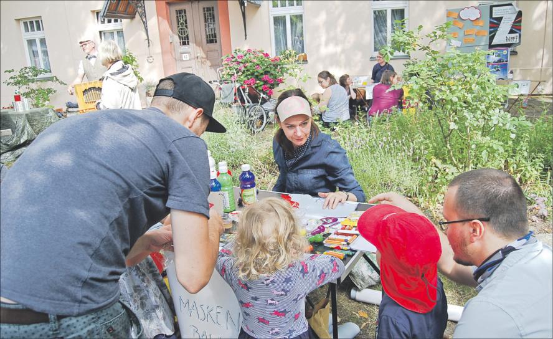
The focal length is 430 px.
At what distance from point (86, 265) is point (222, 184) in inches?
54.0

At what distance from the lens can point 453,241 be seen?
4.72ft

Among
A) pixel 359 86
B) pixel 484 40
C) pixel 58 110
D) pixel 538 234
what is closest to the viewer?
pixel 538 234

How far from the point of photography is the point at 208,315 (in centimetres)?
188

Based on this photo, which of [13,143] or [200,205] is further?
[13,143]

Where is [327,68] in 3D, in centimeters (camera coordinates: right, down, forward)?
(116, -231, 977)

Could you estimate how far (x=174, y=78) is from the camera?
1.56 m

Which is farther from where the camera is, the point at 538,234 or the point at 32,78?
the point at 32,78

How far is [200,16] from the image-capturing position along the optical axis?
1048cm

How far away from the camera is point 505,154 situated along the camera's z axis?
3.89 meters

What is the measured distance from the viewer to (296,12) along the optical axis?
9.84 metres

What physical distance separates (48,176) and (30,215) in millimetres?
113

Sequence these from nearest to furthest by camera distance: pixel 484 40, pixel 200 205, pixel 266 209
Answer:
1. pixel 200 205
2. pixel 266 209
3. pixel 484 40

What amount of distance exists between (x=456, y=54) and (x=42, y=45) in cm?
1213

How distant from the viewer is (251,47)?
1003 centimetres

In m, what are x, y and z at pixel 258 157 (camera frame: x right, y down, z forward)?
(-0.22, -0.15, 5.17)

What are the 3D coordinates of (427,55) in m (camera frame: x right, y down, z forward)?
(1.32, -0.99, 3.72)

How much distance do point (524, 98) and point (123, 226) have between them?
15.9 feet

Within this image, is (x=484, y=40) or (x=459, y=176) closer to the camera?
(x=459, y=176)

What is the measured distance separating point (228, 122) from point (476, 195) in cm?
447

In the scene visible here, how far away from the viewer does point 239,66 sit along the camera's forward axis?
320 inches

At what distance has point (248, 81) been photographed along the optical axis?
25.8 ft

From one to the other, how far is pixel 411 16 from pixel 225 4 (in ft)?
13.9
